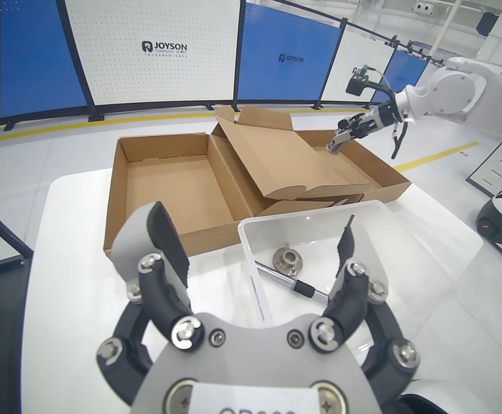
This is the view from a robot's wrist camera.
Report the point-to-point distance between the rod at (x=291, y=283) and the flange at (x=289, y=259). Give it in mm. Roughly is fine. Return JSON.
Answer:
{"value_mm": 43}
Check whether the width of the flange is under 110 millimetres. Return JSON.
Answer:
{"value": true}
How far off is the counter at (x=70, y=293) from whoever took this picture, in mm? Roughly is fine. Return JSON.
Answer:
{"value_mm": 281}
